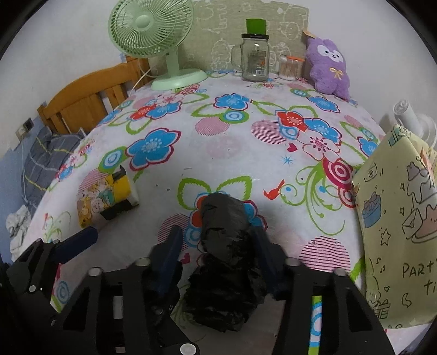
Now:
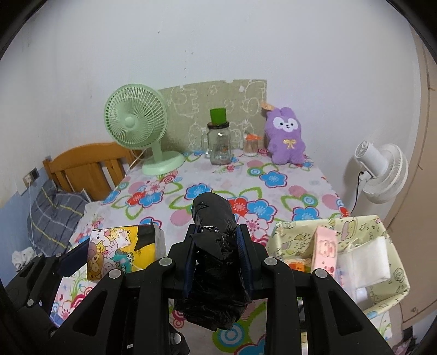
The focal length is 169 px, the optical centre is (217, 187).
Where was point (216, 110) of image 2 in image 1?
[253, 20]
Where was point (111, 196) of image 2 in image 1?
[108, 116]
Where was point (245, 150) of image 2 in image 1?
[282, 73]
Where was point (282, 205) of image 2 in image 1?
[345, 130]
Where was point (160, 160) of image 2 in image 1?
[176, 75]
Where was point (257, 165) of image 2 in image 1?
[299, 88]
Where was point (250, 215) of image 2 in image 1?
[312, 132]
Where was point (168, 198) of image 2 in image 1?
[189, 107]
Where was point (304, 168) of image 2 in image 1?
[351, 104]
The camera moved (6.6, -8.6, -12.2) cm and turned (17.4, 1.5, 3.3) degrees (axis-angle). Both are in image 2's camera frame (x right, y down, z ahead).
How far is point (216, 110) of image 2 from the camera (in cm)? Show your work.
Match in image 1: (253, 20)
Lens distortion: too large to triangulate
Depth by eye ~ 48.7 cm
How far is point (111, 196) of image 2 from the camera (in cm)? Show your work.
Match in image 1: (108, 116)
Lens distortion: too large to triangulate
Depth by eye ~ 48.7 cm
